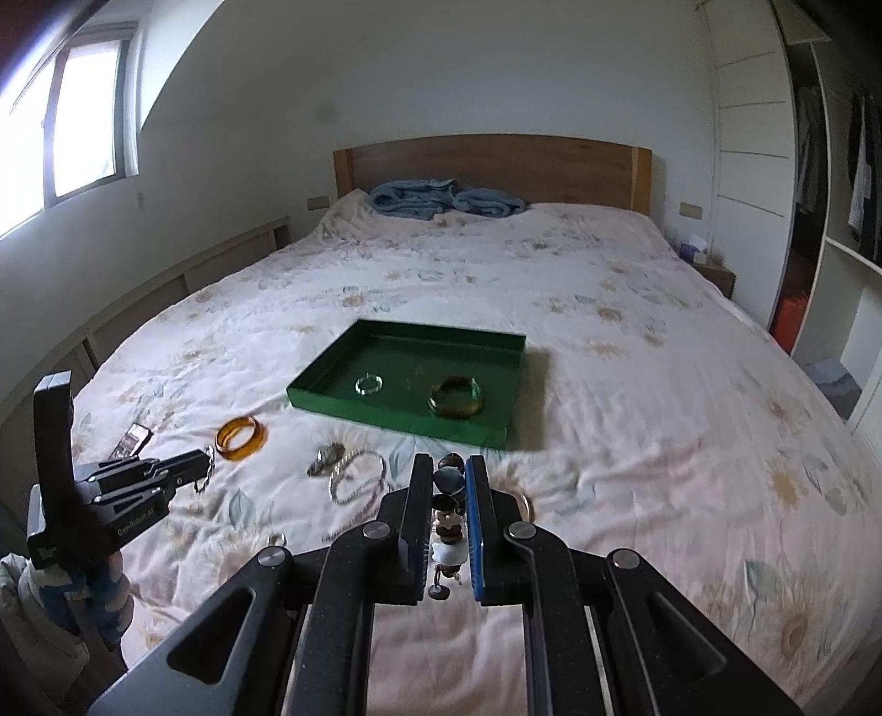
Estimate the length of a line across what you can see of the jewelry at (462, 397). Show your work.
True span ≈ 7.3 cm
Edges: (429, 397), (483, 397)
Span in pixels = 483 - 429 = 54 px
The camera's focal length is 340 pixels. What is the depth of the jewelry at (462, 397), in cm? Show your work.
Distance from the camera = focal length × true span / span in pixels = 340 × 7.3 / 54 = 46.0 cm
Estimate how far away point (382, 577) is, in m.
0.064
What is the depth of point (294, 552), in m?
0.270
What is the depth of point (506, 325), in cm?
61.4
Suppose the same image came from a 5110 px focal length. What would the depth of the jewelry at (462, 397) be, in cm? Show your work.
Distance from the camera = focal length × true span / span in pixels = 5110 × 7.3 / 54 = 690.8 cm
